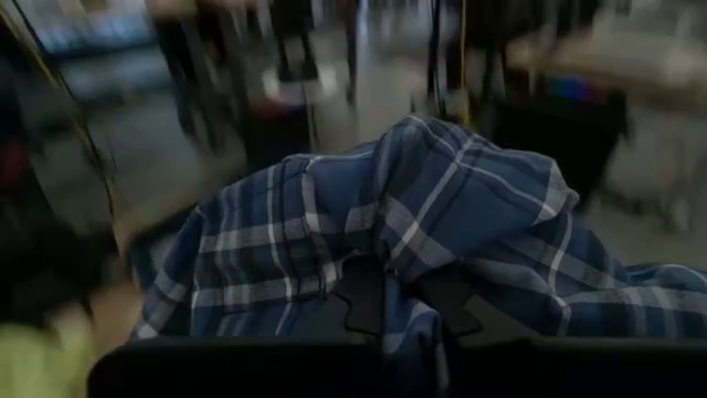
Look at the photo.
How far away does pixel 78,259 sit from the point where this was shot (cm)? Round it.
Approximately 64 cm
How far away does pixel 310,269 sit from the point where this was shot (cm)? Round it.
Approximately 11 cm
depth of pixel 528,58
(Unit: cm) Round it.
Approximately 202 cm
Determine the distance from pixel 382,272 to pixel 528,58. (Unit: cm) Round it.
Approximately 232 cm
